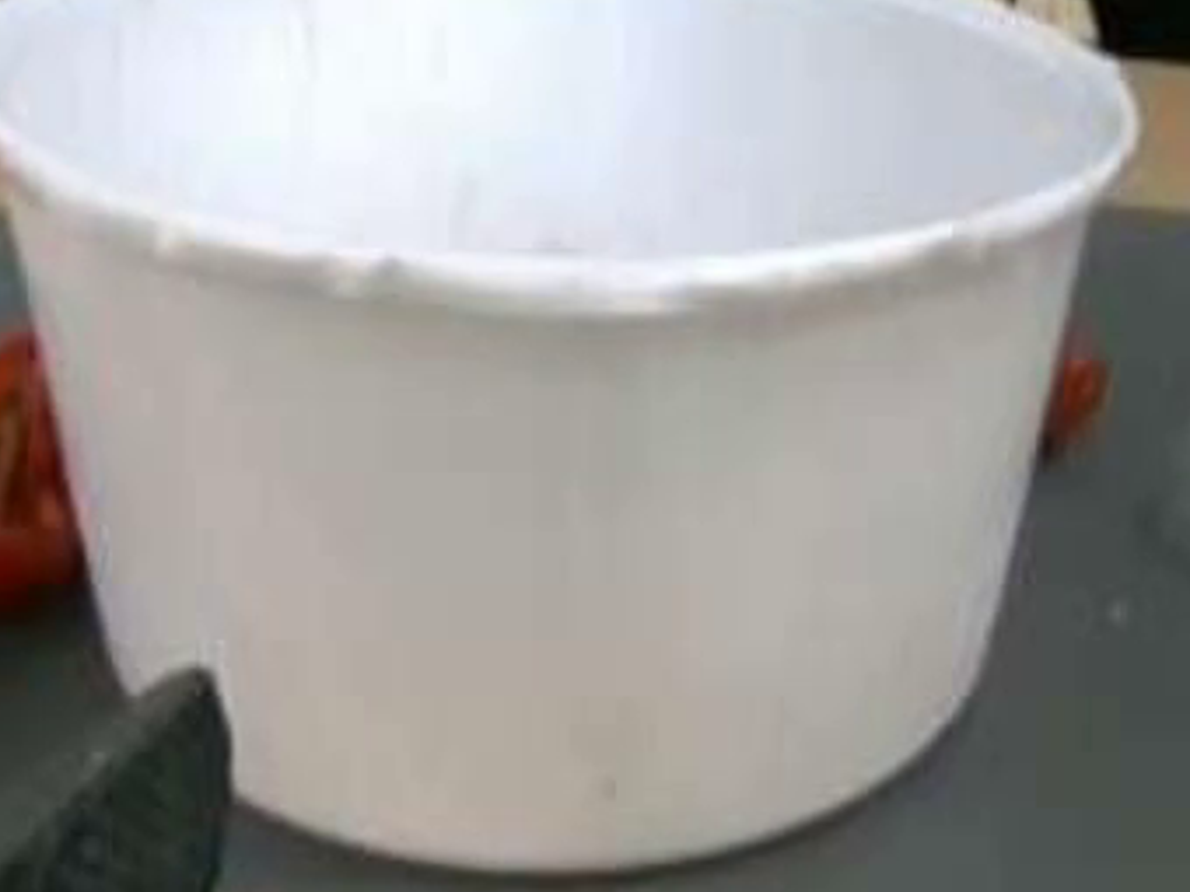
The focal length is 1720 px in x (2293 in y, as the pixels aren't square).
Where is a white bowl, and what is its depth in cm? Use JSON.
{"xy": [544, 302], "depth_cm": 23.8}
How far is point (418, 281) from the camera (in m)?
0.237
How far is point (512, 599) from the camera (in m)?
0.263
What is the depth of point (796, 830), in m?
0.310
